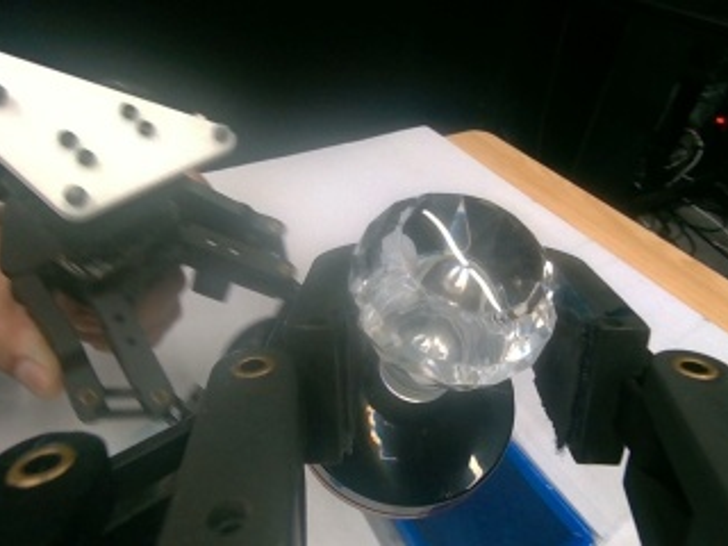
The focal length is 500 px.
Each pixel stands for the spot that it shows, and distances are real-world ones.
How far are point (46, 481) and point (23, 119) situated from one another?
0.13 meters

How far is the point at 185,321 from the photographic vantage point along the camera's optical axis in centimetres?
36.4

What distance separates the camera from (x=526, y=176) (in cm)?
57.8

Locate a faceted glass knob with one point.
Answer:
(453, 285)

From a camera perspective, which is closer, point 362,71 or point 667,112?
point 362,71

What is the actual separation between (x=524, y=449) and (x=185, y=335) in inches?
9.27

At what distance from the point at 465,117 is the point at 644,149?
0.57 meters

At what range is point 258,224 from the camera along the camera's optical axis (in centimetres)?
22.9

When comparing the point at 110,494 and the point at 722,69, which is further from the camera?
the point at 722,69

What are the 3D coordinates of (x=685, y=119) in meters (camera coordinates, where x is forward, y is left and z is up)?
(1.607, -1.109, 0.530)

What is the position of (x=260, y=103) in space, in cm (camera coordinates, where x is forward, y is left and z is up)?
(89.1, 18.1, 30.0)

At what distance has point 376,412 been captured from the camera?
9.8cm

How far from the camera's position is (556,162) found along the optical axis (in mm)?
1529

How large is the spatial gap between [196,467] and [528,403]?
0.971ft

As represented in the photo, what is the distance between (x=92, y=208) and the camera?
14.9 centimetres

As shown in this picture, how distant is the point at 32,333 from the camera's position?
189 millimetres

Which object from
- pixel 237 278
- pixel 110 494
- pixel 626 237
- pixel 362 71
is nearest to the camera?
pixel 110 494

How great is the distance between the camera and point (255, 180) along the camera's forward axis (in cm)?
51.7
